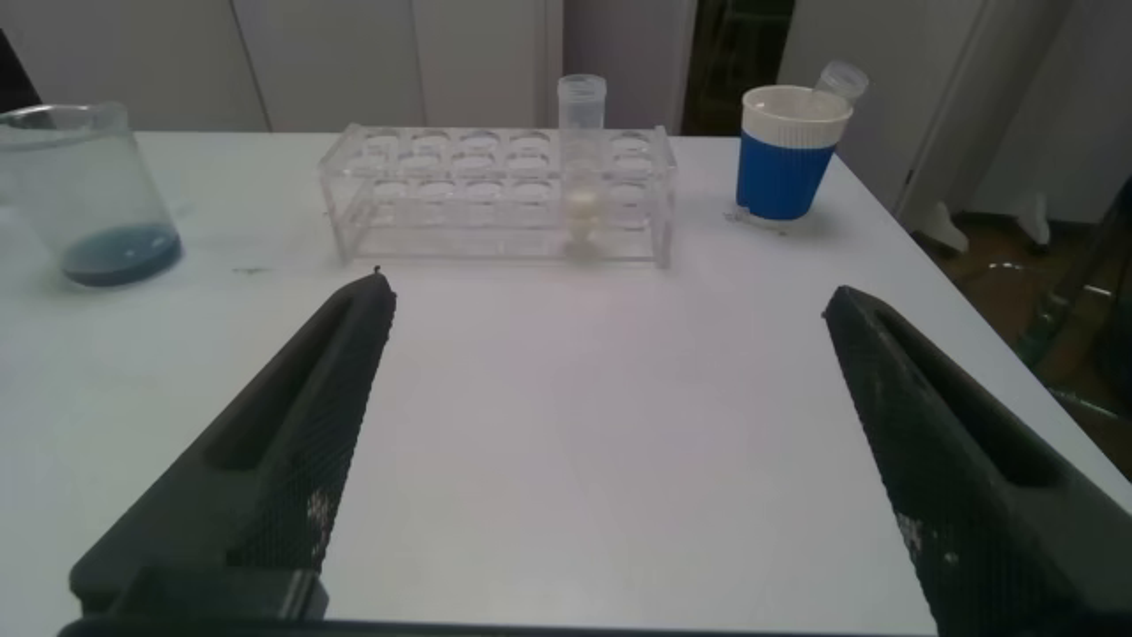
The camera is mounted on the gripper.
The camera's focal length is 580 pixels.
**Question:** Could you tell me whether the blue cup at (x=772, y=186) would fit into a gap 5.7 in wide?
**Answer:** Yes

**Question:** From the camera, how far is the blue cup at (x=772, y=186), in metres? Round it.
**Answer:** 0.44 m

